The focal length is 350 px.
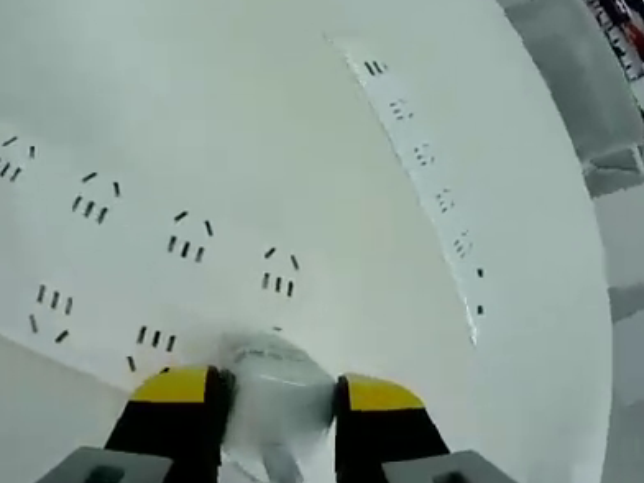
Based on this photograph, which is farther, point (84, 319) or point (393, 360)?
point (393, 360)

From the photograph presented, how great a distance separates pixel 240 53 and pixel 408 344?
0.768 feet

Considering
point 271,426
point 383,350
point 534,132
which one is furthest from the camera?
point 534,132

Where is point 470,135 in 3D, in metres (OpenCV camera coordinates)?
(0.164, -0.112, 0.341)

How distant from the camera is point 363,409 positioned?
0.091 meters

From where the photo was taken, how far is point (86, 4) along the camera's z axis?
0.144 meters

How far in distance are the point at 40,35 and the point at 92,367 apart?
19.2 centimetres

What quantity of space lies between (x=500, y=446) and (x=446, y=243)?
0.257 meters

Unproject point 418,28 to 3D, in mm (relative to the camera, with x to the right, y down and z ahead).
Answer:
(118, -241, 335)

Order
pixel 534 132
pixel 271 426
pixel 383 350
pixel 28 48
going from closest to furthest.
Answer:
1. pixel 271 426
2. pixel 28 48
3. pixel 383 350
4. pixel 534 132

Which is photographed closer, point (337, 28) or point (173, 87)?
point (173, 87)

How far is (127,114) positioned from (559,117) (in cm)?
80.8

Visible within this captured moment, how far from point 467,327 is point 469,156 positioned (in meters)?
0.170

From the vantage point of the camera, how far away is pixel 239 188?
7.35 inches

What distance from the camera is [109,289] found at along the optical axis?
128 mm

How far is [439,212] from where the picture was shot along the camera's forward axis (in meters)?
0.283

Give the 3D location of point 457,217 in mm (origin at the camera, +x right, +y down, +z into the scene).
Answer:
(123, -20, 297)

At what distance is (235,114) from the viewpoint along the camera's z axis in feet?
0.634

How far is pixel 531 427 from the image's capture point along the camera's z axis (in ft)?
1.197

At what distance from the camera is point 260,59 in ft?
0.688

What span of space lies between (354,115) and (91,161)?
0.603 feet

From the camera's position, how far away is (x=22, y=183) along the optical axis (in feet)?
0.355

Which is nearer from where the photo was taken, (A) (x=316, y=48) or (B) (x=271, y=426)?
(B) (x=271, y=426)
